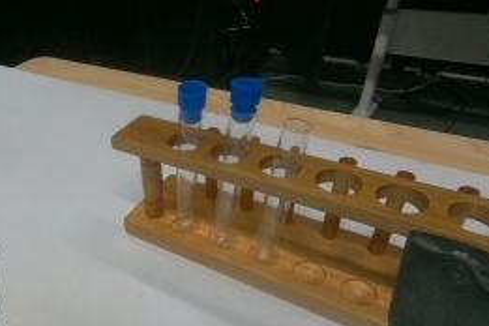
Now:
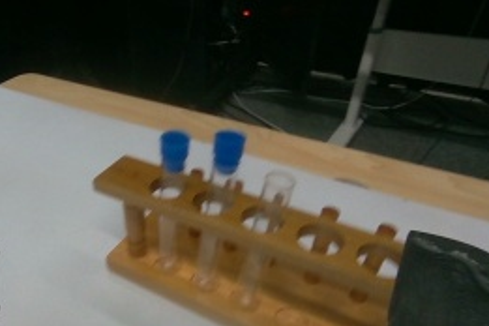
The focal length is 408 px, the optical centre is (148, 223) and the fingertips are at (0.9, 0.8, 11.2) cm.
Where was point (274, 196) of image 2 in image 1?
[291, 147]
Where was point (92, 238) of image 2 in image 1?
[109, 204]
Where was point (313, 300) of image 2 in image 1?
[331, 253]
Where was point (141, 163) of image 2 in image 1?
[158, 121]
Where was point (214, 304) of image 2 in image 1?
[232, 259]
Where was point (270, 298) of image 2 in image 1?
[288, 252]
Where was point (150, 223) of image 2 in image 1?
[168, 186]
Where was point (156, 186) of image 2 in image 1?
[173, 141]
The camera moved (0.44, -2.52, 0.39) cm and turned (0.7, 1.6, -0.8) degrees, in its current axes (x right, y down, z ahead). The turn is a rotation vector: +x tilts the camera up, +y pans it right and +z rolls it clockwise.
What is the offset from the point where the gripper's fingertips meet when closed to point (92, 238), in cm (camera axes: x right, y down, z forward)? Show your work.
Same point in image 1: (109, 204)
Lens distortion: small
With the camera's turn undone = (109, 204) rotated by (-0.7, -1.6, 0.8) degrees = (98, 208)
Disparity in y = 208 - 238 = -30 px
Pixels from centre = 208 - 223 = -15 px
Depth = (focal length × move down - pixels from centre × move ahead) / disparity = (408 × (-2.52) - (-15) × 0.39) / (-30) = (-1028.16 - (-5.85)) / (-30) = -1022.31 / (-30) = 34.1 cm
Right of the camera = (x - centre x) × depth / focal length = (92 - 148) × 34.1 / 408 = -4.7 cm
Down from the camera = (y - centre y) × depth / focal length = (238 - 223) × 34.1 / 408 = 1.3 cm
From the fingertips = (right, down, depth) - fingertips = (-4.7, 1.3, 34.1) - (0.9, 0.8, 11.2) = (-5.6, 0.5, 22.9) cm
Between the fingers? no
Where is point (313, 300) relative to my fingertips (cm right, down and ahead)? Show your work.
Same point in image 1: (331, 253)
Lens distortion: small
With the camera's turn undone = (331, 253) rotated by (-0.7, -1.6, 0.8) degrees = (317, 260)
Disparity in y = 260 - 300 = -40 px
Pixels from centre = 260 - 223 = 37 px
Depth = (focal length × move down - pixels from centre × move ahead) / disparity = (408 × (-2.52) - 37 × 0.39) / (-40) = (-1028.16 - 14.43) / (-40) = -1042.59 / (-40) = 26.1 cm
Right of the camera = (x - centre x) × depth / focal length = (313 - 148) × 26.1 / 408 = 10.6 cm
Down from the camera = (y - centre y) × depth / focal length = (300 - 223) × 26.1 / 408 = 4.9 cm
From the fingertips = (right, down, depth) - fingertips = (10.6, 4.9, 26.1) - (0.9, 0.8, 11.2) = (9.7, 4.1, 14.9) cm
Between the fingers? no
